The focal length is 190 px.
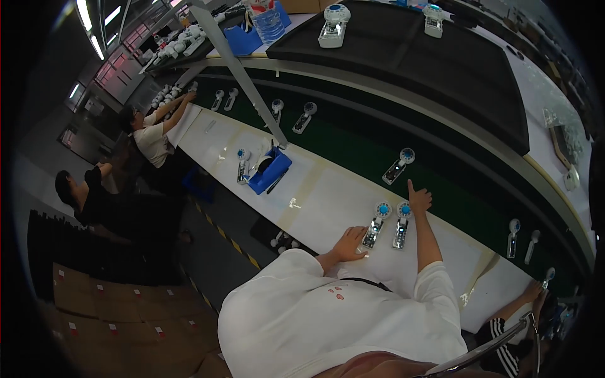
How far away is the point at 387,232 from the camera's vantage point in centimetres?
62.9

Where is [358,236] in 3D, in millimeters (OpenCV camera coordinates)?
(170, 175, 641)

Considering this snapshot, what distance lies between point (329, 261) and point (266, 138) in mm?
625

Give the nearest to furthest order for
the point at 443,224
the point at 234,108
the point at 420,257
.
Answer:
the point at 420,257, the point at 443,224, the point at 234,108

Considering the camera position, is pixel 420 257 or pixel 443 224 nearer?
pixel 420 257

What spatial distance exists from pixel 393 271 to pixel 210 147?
1093mm

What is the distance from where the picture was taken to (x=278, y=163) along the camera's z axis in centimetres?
76.5

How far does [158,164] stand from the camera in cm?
114.5

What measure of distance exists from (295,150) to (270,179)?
0.574 ft

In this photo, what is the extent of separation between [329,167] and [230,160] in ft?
1.67

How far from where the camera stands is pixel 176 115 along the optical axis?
3.639ft

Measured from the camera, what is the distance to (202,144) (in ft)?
3.39

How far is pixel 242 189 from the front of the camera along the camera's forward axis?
850 millimetres

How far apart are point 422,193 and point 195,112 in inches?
56.76

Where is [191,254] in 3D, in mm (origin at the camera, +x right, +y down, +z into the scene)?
(-1201, 699, 1625)

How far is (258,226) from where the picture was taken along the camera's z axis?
1.48 metres

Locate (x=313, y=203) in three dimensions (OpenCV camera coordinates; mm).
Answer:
(16, 70, 762)

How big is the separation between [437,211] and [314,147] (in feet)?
1.89

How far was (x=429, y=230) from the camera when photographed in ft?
1.49

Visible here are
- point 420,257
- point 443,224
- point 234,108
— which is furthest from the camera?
point 234,108

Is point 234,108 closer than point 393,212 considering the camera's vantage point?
No

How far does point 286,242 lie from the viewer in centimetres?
138.4

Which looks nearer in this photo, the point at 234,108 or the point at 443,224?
the point at 443,224
